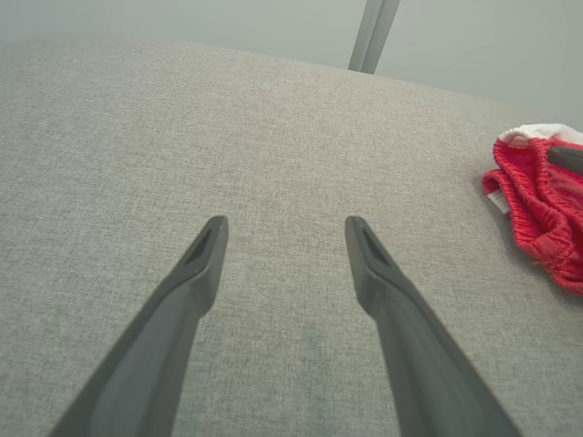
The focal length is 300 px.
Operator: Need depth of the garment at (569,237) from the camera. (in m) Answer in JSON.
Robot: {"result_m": 0.173}
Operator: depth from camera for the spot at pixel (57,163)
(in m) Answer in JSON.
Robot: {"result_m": 0.181}
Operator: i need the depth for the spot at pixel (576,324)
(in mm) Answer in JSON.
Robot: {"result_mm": 171}
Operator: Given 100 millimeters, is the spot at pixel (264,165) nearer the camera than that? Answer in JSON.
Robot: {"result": false}
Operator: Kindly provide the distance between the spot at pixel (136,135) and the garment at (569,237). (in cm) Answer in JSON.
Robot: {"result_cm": 28.8}
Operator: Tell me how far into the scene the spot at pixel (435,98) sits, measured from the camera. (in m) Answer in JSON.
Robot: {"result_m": 0.357}
